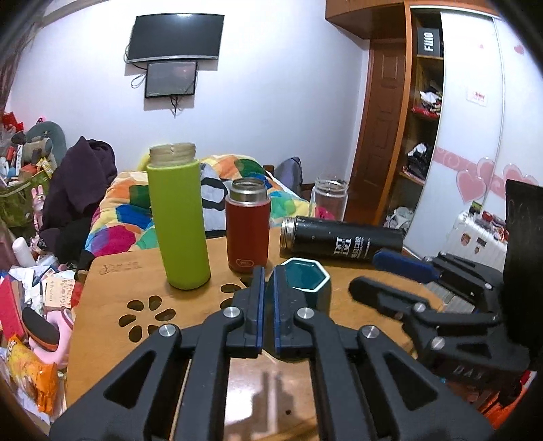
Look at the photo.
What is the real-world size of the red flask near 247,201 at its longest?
Approx. 13.1 cm.
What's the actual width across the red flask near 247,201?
Approx. 5.7 cm.
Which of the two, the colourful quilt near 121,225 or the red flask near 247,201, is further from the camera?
The colourful quilt.
